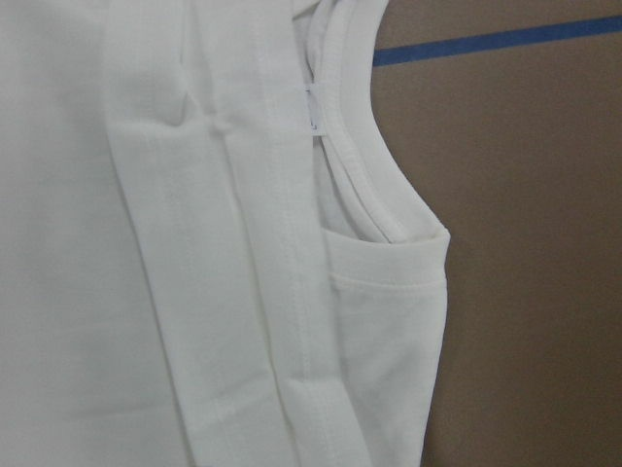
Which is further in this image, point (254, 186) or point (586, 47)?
point (586, 47)

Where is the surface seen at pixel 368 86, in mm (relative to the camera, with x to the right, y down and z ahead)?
(31, -79, 243)

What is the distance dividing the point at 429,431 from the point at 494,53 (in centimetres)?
20.5

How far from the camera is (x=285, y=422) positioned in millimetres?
208

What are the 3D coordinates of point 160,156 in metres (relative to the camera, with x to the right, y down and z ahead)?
(-0.078, -0.039, 0.232)

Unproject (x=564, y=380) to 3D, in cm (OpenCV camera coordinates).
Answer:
(12.3, 7.2, 21.8)

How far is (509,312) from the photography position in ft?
0.735

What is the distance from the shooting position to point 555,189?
0.237 meters

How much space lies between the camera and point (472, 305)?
0.224 metres

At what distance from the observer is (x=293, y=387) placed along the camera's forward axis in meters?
0.211

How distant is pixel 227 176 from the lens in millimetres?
231

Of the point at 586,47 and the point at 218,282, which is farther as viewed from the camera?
the point at 586,47

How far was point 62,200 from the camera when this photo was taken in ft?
0.747

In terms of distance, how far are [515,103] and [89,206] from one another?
232mm

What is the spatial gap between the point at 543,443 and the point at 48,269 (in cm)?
25.3

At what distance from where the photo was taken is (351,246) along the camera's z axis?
0.739 ft

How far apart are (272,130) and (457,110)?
0.333 ft

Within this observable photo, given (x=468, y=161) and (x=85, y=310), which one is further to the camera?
(x=468, y=161)

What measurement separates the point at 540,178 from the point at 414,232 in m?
0.076

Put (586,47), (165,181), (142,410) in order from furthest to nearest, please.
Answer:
(586,47)
(165,181)
(142,410)

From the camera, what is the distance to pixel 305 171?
23.2cm

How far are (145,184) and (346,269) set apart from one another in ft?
0.363

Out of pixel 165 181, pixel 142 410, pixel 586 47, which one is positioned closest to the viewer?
pixel 142 410
